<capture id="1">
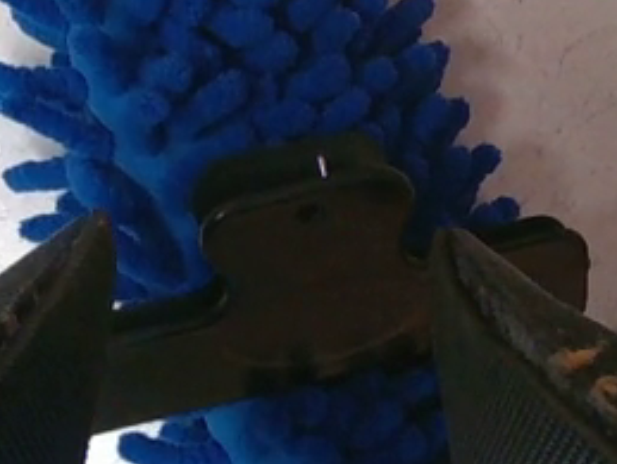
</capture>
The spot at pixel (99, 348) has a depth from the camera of 13.8 cm.
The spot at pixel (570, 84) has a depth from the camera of 21.3 cm.
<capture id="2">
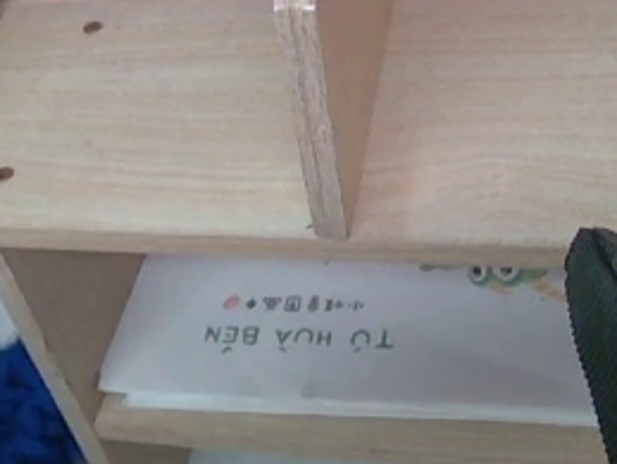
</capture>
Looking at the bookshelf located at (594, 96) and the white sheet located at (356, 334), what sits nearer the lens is the bookshelf.
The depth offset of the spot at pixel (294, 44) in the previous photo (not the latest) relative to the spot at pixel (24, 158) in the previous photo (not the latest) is -3.9 cm.
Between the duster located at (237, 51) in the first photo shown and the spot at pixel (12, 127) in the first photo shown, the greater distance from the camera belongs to the spot at pixel (12, 127) in the first photo shown.
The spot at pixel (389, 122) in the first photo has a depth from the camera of 18.0 cm.
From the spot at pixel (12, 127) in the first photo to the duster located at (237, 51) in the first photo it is 6.4 cm.
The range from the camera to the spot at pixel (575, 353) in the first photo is 9.5 cm.
